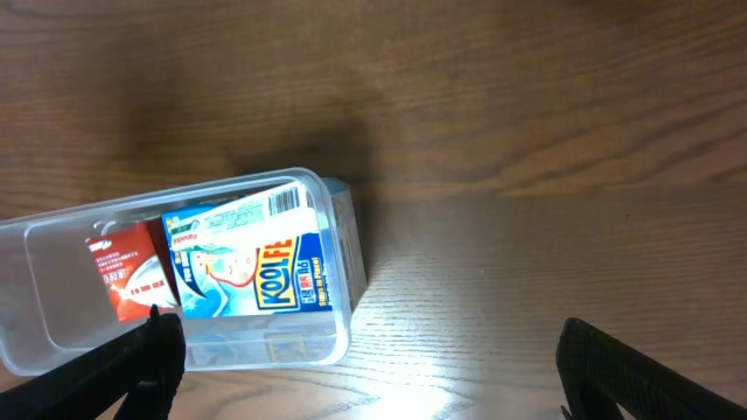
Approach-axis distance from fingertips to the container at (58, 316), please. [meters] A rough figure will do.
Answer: 0.21 meters along the approach axis.
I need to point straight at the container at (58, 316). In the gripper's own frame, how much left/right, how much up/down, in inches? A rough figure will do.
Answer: Move 12 inches to the left and 7 inches down.
